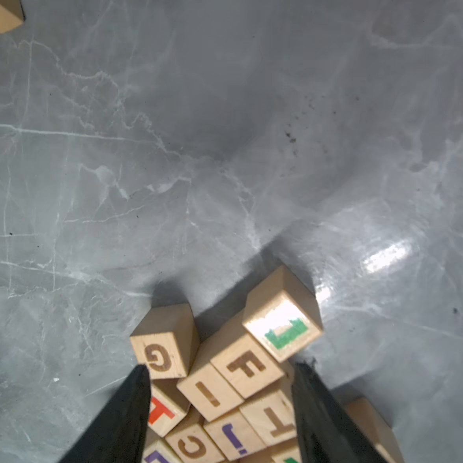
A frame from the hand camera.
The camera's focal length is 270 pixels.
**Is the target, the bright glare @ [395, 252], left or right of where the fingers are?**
Right

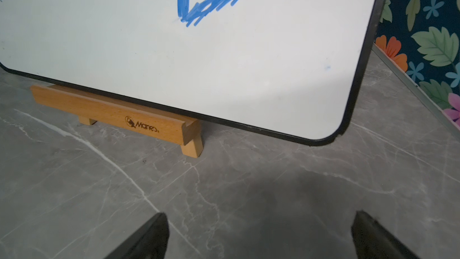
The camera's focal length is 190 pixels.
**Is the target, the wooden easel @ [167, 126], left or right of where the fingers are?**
Left

